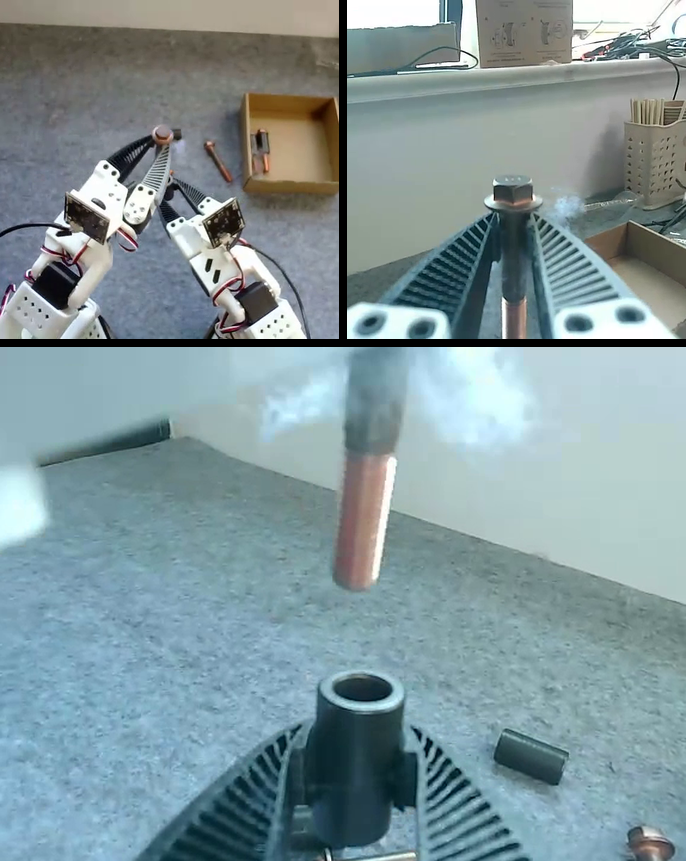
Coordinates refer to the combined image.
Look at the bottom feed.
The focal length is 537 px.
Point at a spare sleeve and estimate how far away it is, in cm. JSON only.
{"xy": [532, 756], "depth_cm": 27.0}
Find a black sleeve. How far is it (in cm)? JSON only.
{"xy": [360, 758], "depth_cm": 11.6}
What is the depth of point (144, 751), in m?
0.276
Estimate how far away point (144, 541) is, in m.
0.471
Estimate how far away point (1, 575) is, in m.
0.411
